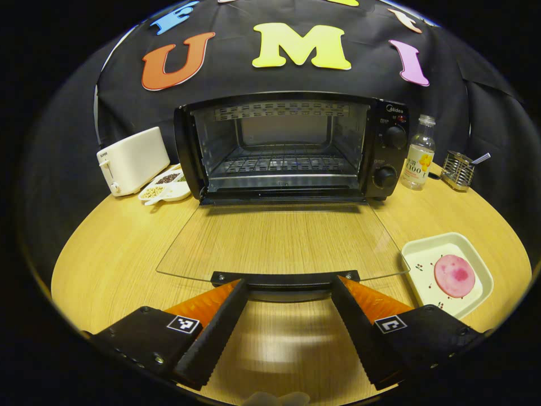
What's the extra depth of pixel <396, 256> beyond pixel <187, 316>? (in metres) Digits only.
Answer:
0.090
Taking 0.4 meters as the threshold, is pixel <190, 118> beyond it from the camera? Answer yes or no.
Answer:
No
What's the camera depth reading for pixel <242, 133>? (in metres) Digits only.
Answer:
0.428
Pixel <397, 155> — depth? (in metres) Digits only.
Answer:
0.193
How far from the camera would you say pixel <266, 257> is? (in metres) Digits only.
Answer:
0.198
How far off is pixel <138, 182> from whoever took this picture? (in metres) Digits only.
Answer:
0.357
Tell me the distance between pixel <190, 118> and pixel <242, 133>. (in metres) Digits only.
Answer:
0.241
